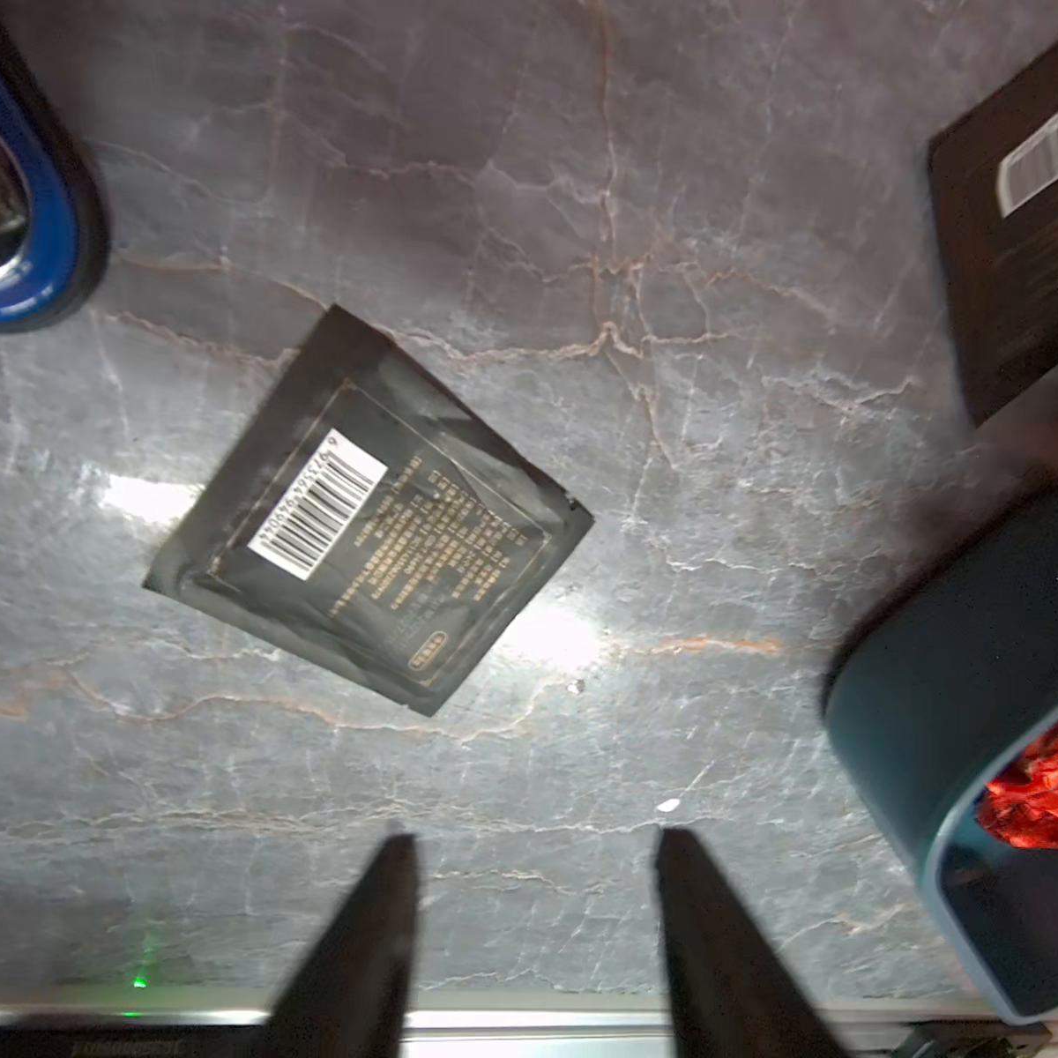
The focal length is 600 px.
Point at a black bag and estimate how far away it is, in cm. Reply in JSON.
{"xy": [366, 513], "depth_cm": 15.7}
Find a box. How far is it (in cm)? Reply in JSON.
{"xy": [980, 659], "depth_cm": 19.1}
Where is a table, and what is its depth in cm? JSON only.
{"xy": [614, 273], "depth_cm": 15.0}
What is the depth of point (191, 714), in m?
0.166
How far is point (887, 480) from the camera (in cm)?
20.5
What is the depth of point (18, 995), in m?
0.190
